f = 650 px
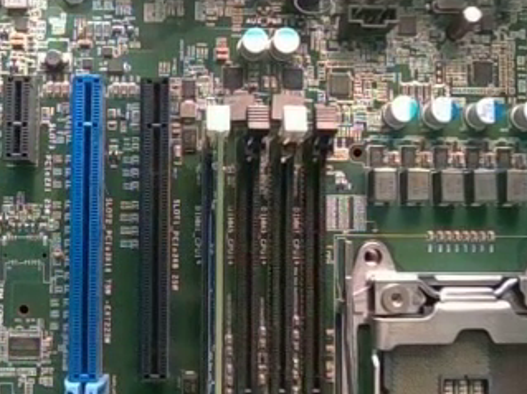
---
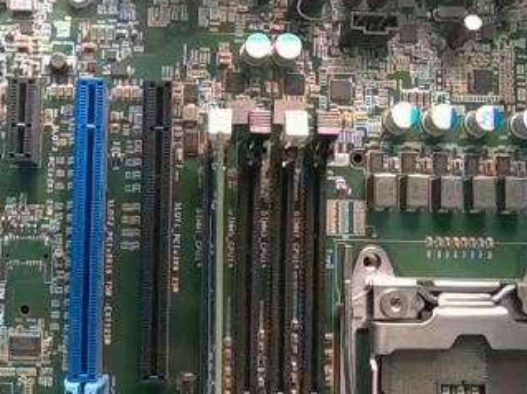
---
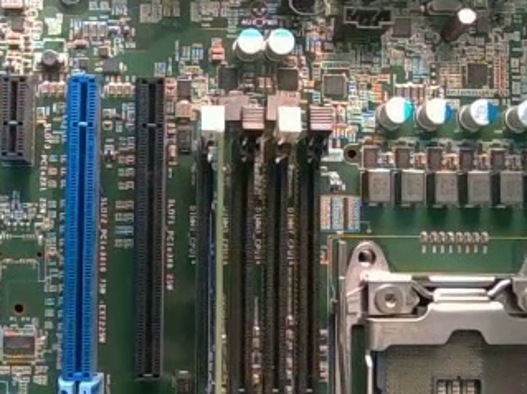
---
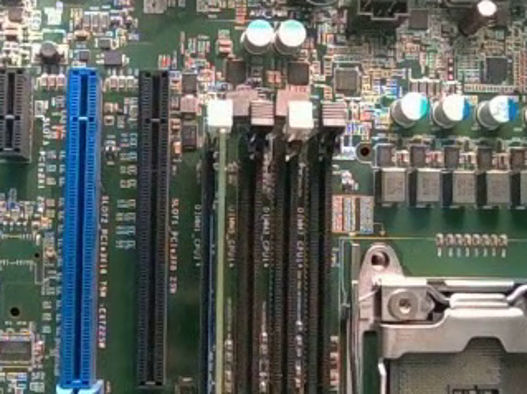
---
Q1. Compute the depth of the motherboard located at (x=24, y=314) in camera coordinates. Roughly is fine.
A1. 184 mm.

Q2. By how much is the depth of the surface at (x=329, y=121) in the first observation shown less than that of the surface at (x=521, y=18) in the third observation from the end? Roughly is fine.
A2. 35 mm.

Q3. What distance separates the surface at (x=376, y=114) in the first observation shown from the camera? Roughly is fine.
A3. 214 mm.

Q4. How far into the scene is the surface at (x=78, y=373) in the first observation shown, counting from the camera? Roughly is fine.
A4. 185 mm.

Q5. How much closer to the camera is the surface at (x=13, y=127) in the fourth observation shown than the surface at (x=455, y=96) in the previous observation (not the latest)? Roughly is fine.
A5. 40 mm.

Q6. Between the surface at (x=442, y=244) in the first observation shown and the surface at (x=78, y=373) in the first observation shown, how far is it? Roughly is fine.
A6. 120 mm.

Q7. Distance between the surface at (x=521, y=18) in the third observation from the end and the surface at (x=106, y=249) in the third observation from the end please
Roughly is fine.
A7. 155 mm.

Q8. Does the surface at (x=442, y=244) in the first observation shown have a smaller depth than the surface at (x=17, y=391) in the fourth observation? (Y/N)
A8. N.

